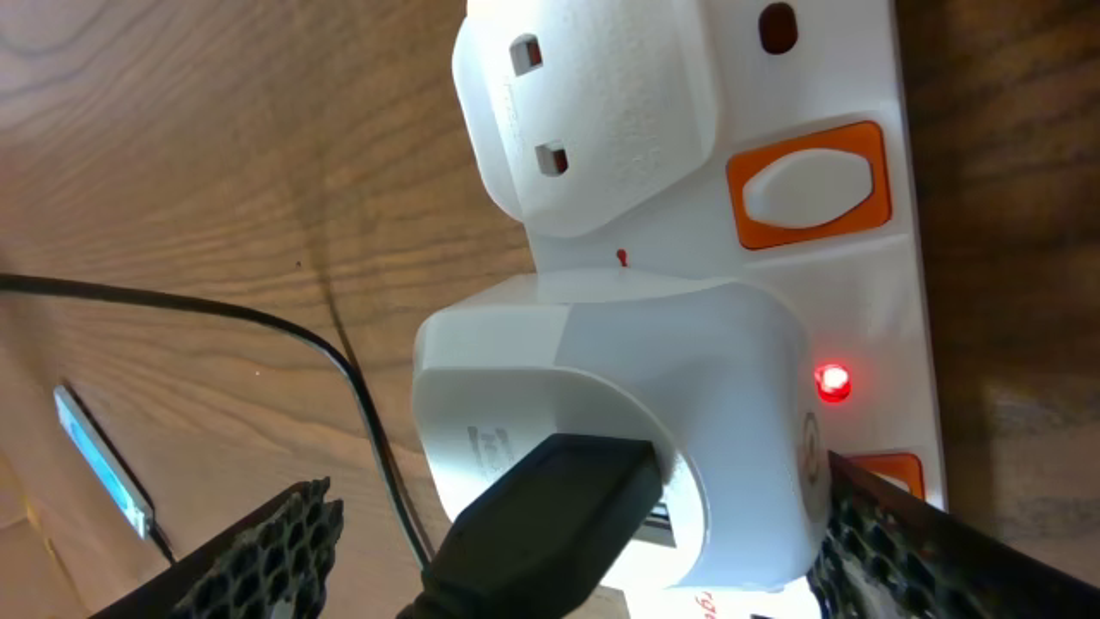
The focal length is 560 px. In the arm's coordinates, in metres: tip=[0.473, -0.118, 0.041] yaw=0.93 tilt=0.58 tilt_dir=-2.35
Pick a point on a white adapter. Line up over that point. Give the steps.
White adapter: at (712, 332)
Spot straight below the gripper: (667, 383)
Gap right in the image ≈ 0.024 m
Gap up in the image ≈ 0.038 m
Image right, in the arm's axes = (cos(yaw), sin(yaw)) = (cos(0.93), sin(0.93)) = (0.598, 0.802)
Image up, in the arm's axes = (-sin(yaw), cos(yaw)) = (-0.802, 0.598)
Move = gap right × image right + gap up × image up = 0.024 × (0.598, 0.802) + 0.038 × (-0.802, 0.598) = (-0.016, 0.042) m
Target = tip + move = (0.473, -0.118) + (-0.016, 0.042) = (0.457, -0.076) m
Distance to move = √((-0.016)² + 0.042²) = 0.045 m
Already lined up (within 0.02 m)? 0.045 ≥ 0.02, so no
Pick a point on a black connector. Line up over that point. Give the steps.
Black connector: at (537, 540)
Spot straight below the gripper: (667, 383)
Gap right in the image ≈ 0.018 m, after correcting for the viewing angle (in raw pixels, the point is left of the landing spot)
Gap up in the image ≈ 0.023 m, after correcting for the viewing angle (in raw pixels, the point is below the landing spot)
Image right, in the arm's axes = (cos(yaw), sin(yaw)) = (cos(0.93), sin(0.93)) = (0.598, 0.802)
Image up, in the arm's axes = (-sin(yaw), cos(yaw)) = (-0.802, 0.598)
Move = gap right × image right + gap up × image up = 0.018 × (0.598, 0.802) + 0.023 × (-0.802, 0.598) = (-0.008, 0.028) m
Target = tip + move = (0.473, -0.118) + (-0.008, 0.028) = (0.465, -0.090) m
Distance to move = √((-0.008)² + 0.028²) = 0.029 m
Already lined up (within 0.02 m)? 0.029 ≥ 0.02, so no
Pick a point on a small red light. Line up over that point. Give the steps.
Small red light: at (831, 375)
Spot straight below the gripper: (667, 383)
Gap right in the image ≈ 0.037 m
Gap up in the image ≈ 0.024 m
Image right, in the arm's axes = (cos(yaw), sin(yaw)) = (cos(0.93), sin(0.93)) = (0.598, 0.802)
Image up, in the arm's axes = (-sin(yaw), cos(yaw)) = (-0.802, 0.598)
Move = gap right × image right + gap up × image up = 0.037 × (0.598, 0.802) + 0.024 × (-0.802, 0.598) = (0.003, 0.044) m
Target = tip + move = (0.473, -0.118) + (0.003, 0.044) = (0.476, -0.074) m
Distance to move = √(0.003² + 0.044²) = 0.044 m
Already lined up (within 0.02 m)? 0.044 ≥ 0.02, so no
